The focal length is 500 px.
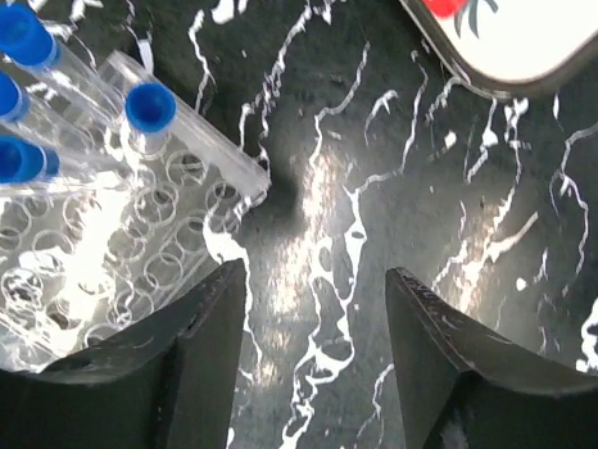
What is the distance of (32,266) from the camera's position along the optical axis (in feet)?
0.752

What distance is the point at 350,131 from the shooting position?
23.5 centimetres

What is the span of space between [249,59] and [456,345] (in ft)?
0.567

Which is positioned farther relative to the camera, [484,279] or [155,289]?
[484,279]

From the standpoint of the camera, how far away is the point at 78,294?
235 millimetres

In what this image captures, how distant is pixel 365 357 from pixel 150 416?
216 mm

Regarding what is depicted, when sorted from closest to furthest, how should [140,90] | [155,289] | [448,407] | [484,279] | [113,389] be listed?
[113,389] < [448,407] < [140,90] < [155,289] < [484,279]

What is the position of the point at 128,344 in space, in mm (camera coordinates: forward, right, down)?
(88, -29, 21)

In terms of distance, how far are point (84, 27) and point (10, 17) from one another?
8.8 centimetres

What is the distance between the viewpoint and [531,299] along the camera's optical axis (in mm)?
269

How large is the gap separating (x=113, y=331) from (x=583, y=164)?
0.252 m

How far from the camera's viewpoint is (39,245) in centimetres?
22.8

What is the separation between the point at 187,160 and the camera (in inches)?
9.00

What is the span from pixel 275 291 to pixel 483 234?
0.111 m

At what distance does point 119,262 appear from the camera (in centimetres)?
23.5

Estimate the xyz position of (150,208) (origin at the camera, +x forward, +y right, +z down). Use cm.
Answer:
(23.1, -6.7, -0.7)

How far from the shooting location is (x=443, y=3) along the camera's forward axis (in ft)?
0.720

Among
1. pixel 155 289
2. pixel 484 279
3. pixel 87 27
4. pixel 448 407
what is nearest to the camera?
pixel 448 407

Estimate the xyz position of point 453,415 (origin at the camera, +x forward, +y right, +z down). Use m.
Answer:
(0.070, 0.022, 0.027)

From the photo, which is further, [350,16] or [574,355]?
[574,355]

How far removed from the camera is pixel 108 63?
0.214 meters

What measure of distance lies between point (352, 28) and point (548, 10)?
95mm

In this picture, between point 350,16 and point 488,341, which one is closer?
point 488,341
